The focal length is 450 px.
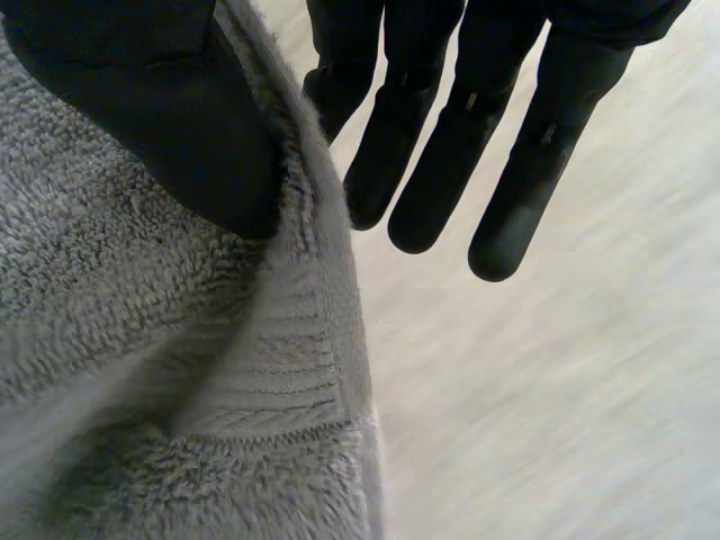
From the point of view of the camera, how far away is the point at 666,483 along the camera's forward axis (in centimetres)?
41.7

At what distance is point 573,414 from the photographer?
435mm

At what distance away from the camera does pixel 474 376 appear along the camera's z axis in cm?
45.3

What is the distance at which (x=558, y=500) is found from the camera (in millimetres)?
445

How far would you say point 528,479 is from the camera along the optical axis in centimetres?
45.1

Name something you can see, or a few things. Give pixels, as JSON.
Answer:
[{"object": "towel", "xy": [134, 370]}]

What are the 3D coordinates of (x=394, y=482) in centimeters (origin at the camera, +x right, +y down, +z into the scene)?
(4.2, 23.7, 48.4)

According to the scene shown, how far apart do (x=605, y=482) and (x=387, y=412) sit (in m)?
0.224

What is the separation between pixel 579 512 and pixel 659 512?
0.071 metres

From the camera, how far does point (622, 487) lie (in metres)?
0.429

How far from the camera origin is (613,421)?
0.426 m

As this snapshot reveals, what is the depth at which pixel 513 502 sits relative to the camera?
0.455m

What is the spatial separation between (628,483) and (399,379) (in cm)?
24.1

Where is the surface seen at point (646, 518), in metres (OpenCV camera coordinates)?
(0.282, 0.245, 0.426)
